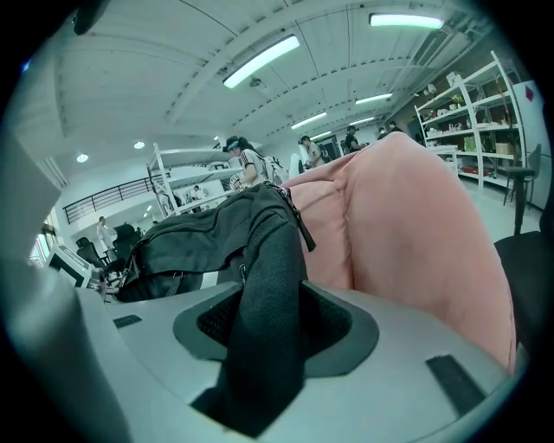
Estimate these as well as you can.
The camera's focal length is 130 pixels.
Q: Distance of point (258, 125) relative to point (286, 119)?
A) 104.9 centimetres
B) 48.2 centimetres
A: A) 104.9 centimetres
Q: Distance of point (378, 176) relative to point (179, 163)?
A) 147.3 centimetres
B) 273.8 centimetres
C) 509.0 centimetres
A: B) 273.8 centimetres
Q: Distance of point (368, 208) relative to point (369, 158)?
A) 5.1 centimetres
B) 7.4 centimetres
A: B) 7.4 centimetres
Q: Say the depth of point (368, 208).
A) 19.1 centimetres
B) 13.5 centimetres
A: B) 13.5 centimetres
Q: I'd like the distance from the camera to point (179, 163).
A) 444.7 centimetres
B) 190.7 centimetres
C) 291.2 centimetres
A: B) 190.7 centimetres
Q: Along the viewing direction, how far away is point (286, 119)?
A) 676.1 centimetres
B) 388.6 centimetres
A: B) 388.6 centimetres
